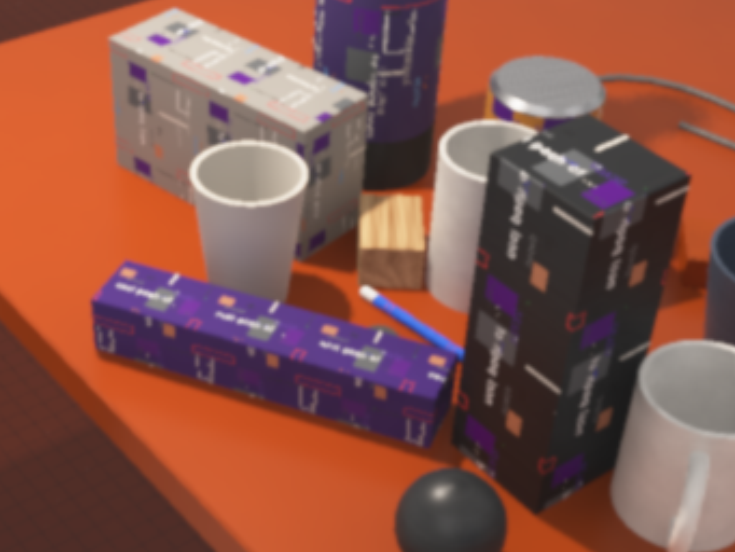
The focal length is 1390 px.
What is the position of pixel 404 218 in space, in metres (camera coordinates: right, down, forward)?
(0.023, -0.036, 0.897)

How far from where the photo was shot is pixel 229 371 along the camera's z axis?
2.600ft

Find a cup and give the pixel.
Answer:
[248,231]

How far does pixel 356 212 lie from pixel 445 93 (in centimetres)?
19.9

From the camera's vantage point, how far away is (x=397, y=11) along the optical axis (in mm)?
894

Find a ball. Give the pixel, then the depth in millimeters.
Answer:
[451, 525], 660 millimeters

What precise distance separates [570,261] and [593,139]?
0.069 m

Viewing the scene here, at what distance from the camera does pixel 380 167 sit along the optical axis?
3.160 ft

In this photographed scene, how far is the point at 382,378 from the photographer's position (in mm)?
759

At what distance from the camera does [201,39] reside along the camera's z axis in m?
0.928

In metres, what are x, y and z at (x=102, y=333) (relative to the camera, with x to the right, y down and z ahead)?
(-0.156, 0.034, 0.812)

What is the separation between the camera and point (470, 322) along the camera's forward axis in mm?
720

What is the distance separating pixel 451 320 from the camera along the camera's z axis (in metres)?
0.865

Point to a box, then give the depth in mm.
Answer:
[240, 100], 869 mm

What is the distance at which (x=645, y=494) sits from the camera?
71.3 cm
